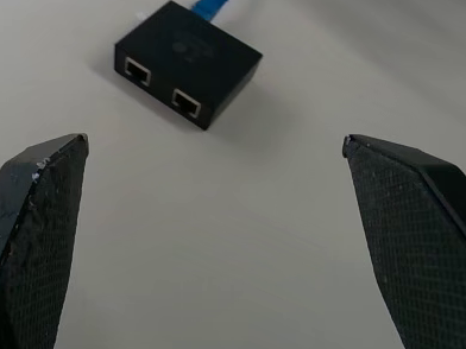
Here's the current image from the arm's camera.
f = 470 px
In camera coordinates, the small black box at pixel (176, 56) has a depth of 8.1 inches.
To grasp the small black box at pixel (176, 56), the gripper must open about 2.2 inches.
